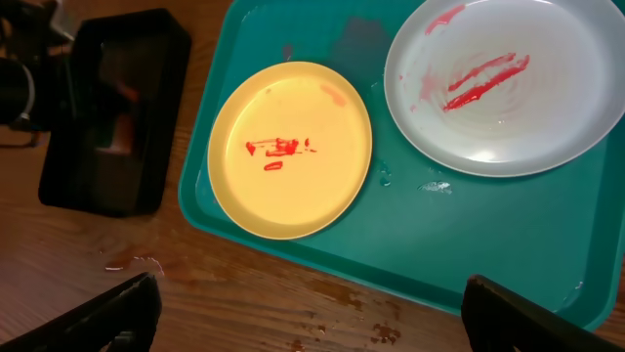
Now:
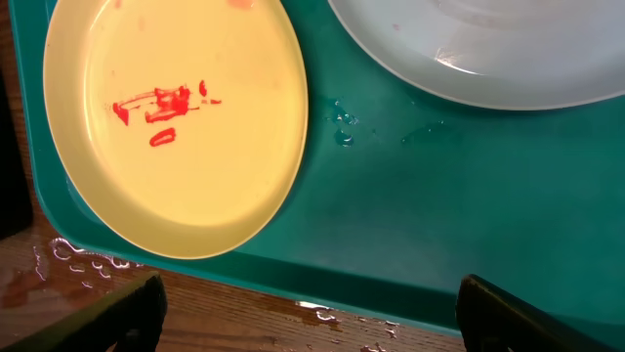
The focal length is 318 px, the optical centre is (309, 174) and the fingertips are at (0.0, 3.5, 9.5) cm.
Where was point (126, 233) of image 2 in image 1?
[235, 218]
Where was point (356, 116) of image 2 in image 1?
[394, 171]
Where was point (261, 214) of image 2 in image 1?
[326, 218]
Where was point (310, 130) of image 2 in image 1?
[367, 174]
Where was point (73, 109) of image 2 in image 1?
[222, 141]
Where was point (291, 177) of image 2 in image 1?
[351, 198]
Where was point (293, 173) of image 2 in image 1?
[352, 196]
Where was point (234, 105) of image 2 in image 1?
[324, 154]
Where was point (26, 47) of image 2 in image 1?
[206, 104]
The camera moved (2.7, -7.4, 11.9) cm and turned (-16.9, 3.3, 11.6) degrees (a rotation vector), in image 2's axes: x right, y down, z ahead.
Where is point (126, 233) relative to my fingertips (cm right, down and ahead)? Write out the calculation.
Match in image 1: (235, 218)
Lens distortion: small
Corrected for the turn = (235, 218) rotated by (16.9, -3.3, -11.6) degrees = (217, 140)
Disparity in y = 140 - 233 = -93 px
Pixels from centre = 140 - 174 = -34 px
Depth = (focal length × move down - pixels from centre × move ahead) / disparity = (318 × (-7.4) - (-34) × 11.9) / (-93) = (-2353.2 - (-404.6)) / (-93) = -1948.6 / (-93) = 21.0 cm
Right of the camera ≈ -12.3 cm
Down from the camera ≈ 3.9 cm
From the fingertips = (right, down, depth) - fingertips = (-12.3, 3.9, 21.0) - (0.0, 3.5, 9.5) = (-12.3, 0.4, 11.5) cm
Between the fingers? no
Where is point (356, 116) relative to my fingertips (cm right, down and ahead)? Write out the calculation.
Match in image 1: (394, 171)
Lens distortion: small
Corrected for the turn = (394, 171) rotated by (16.9, -3.3, -11.6) degrees = (367, 59)
Disparity in y = 59 - 116 = -57 px
Pixels from centre = 59 - 174 = -115 px
Depth = (focal length × move down - pixels from centre × move ahead) / disparity = (318 × (-7.4) - (-115) × 11.9) / (-57) = (-2353.2 - (-1368.5)) / (-57) = -984.7 / (-57) = 17.3 cm
Right of the camera = (x - centre x) × depth / focal length = (356 - 309) × 17.3 / 318 = 2.6 cm
Down from the camera = (y - centre y) × depth / focal length = (116 - 174) × 17.3 / 318 = -3.2 cm
From the fingertips = (right, down, depth) - fingertips = (2.6, -3.2, 17.3) - (0.0, 3.5, 9.5) = (2.6, -6.7, 7.8) cm
Between the fingers? no
